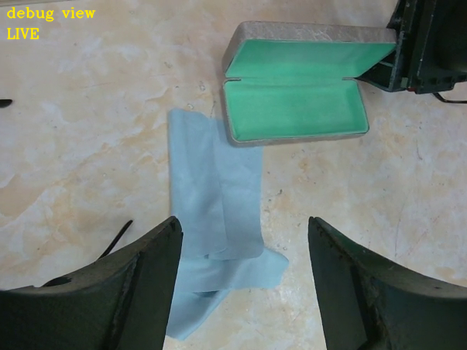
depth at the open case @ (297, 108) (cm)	32.7
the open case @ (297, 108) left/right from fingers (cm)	5.6 right
